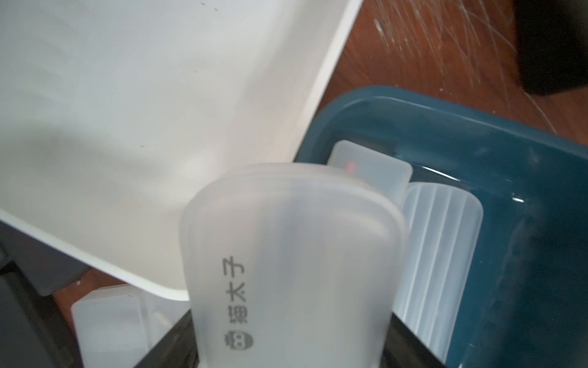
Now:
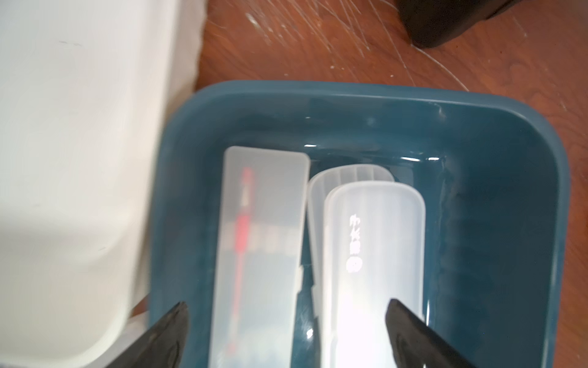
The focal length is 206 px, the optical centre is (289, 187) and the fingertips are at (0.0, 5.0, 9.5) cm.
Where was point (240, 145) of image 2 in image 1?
[350, 141]
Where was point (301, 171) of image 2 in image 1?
[402, 177]
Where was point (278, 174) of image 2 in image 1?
[379, 174]
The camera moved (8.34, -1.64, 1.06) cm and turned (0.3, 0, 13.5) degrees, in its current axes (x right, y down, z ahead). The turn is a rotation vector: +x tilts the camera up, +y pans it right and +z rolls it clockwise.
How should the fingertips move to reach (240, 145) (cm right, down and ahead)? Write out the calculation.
In image 1: (350, 141)
Lens distortion: small
Without the rotation = (350, 141) rotated by (-0.3, 0, -13.5) degrees = (338, 129)
Disparity in x = 338 - 240 = 98 px
Pixels from centre = 338 - 289 = 49 px
Depth = (focal length × move right - pixels from centre × move ahead) / disparity = (206 × 8.34 - 49 × 1.06) / 98 = (1718.04 - 51.94) / 98 = 1666.1 / 98 = 17.0 cm
Right of the camera ≈ -4.1 cm
Down from the camera ≈ -3.2 cm
From the fingertips = (right, down, depth) - fingertips = (-4.1, -3.2, 17.0) - (0.0, 5.0, 9.5) = (-4.1, -8.2, 7.5) cm
Between the fingers? no
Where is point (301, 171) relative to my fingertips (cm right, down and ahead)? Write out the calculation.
In image 1: (402, 177)
Lens distortion: small
Without the rotation = (402, 177) rotated by (-0.3, 0, -13.5) degrees = (397, 152)
Disparity in x = 397 - 301 = 96 px
Pixels from centre = 397 - 289 = 108 px
Depth = (focal length × move right - pixels from centre × move ahead) / disparity = (206 × 8.34 - 108 × 1.06) / 96 = (1718.04 - 114.48) / 96 = 1603.56 / 96 = 16.7 cm
Right of the camera = (x - centre x) × depth / focal length = (301 - 289) × 16.7 / 206 = 1.0 cm
Down from the camera = (y - centre y) × depth / focal length = (171 - 187) × 16.7 / 206 = -1.3 cm
From the fingertips = (right, down, depth) - fingertips = (1.0, -1.3, 16.7) - (0.0, 5.0, 9.5) = (1.0, -6.3, 7.2) cm
Between the fingers? no
